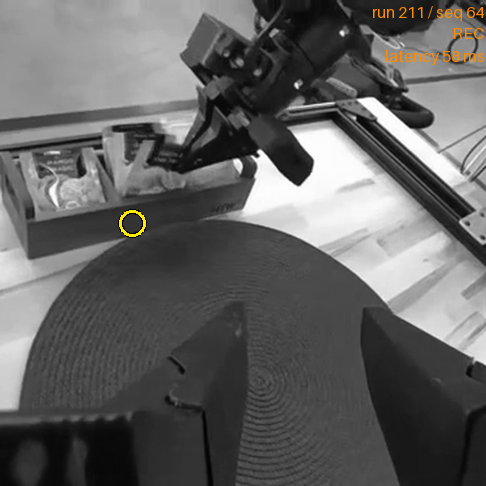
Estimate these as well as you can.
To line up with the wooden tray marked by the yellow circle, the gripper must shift left.
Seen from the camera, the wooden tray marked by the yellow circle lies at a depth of 430 millimetres.
